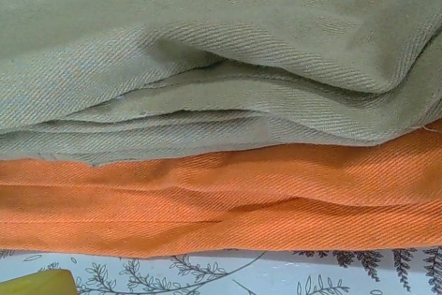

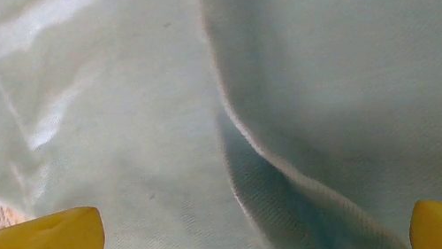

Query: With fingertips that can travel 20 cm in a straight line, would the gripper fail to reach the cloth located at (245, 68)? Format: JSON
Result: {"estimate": false}
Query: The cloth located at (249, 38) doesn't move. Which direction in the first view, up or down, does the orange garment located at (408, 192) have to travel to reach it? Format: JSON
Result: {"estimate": "up"}
